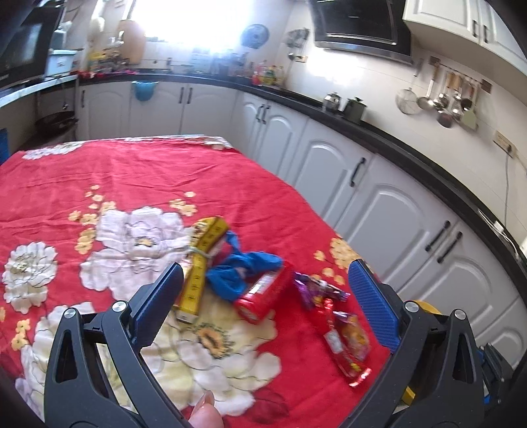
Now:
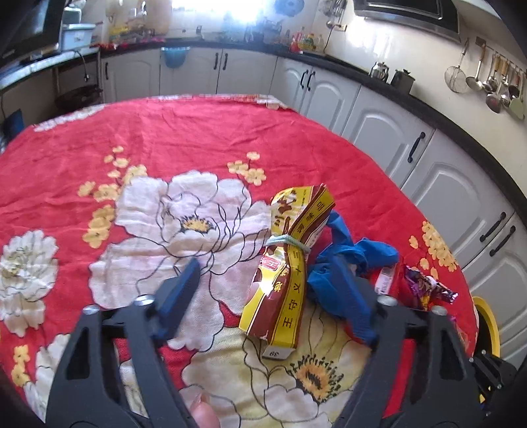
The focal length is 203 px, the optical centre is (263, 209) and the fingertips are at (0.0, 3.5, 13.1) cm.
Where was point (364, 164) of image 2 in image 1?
[284, 195]
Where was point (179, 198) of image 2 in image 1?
[135, 225]
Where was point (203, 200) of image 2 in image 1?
[151, 226]
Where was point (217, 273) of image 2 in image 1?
[156, 271]
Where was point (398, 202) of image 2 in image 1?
[310, 224]
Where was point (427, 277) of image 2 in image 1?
[317, 280]
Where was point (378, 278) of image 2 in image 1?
[262, 278]
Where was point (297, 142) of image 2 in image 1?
[228, 181]
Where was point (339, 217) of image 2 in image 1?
[235, 237]
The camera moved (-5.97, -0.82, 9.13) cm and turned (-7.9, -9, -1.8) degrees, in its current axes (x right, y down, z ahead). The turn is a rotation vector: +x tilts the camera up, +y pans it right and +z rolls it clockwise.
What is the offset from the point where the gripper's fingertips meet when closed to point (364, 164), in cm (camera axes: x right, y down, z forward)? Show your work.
Match in image 1: (284, 195)
Lens distortion: too large to triangulate
Depth by eye ≈ 30.3 cm
Right of the camera ≈ 16.8 cm
Down from the camera ≈ -7.6 cm
From the fingertips = (right, down, depth) - fingertips = (16.8, -7.6, 30.3) - (0.0, 3.5, 13.1) = (16.8, -11.1, 17.2) cm
Between the fingers? no
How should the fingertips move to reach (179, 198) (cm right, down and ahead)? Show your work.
Match in image 1: (135, 225)
Lens distortion: too large to triangulate
Depth by eye ≈ 17.4 cm
Right of the camera ≈ -7.7 cm
Down from the camera ≈ -1.0 cm
From the fingertips = (right, down, depth) - fingertips = (-7.7, -1.0, 17.4) - (0.0, 3.5, 13.1) = (-7.7, -4.5, 4.3) cm
Between the fingers? no
